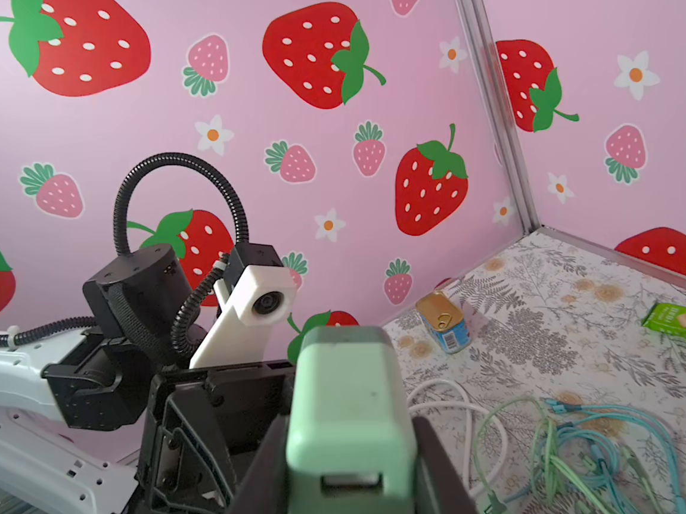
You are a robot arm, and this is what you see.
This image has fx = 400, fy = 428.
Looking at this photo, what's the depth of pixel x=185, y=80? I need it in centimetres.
It's 64.1 centimetres away.
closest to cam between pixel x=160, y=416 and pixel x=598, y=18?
Pixel x=160, y=416.
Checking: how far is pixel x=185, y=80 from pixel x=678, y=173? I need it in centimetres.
Best guess: 74.8 centimetres.
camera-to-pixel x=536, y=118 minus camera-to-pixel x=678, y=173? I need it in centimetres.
Pixel x=536, y=118 is farther by 19.5 centimetres.
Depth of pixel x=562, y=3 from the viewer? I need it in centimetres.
55.9 centimetres, roughly.
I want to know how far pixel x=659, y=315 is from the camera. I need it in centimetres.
It's about 53.0 centimetres away.
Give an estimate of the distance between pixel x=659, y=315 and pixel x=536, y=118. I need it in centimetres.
Roughly 37.7 centimetres.
